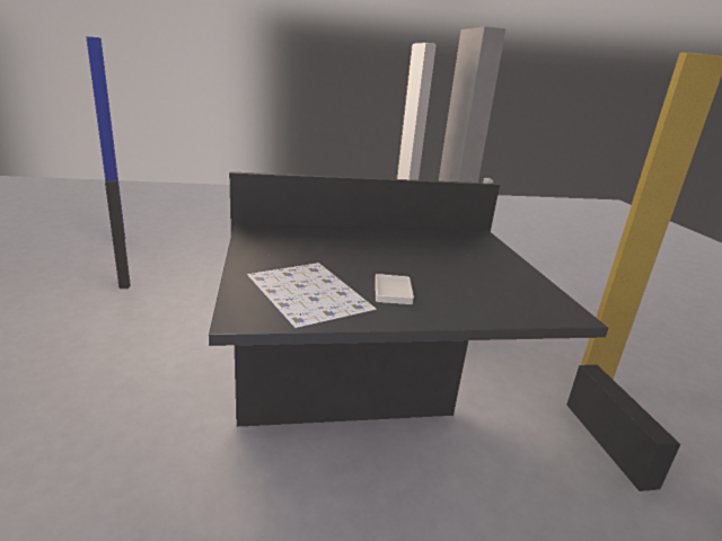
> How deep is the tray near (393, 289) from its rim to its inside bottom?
13mm
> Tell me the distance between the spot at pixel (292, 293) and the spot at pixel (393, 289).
257mm
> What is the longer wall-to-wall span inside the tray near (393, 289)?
122mm
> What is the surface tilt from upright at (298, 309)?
90 deg
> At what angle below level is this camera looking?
23 deg
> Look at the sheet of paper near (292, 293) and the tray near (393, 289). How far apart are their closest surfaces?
23mm
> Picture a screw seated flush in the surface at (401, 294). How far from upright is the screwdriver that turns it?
6 deg
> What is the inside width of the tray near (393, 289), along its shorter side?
84mm
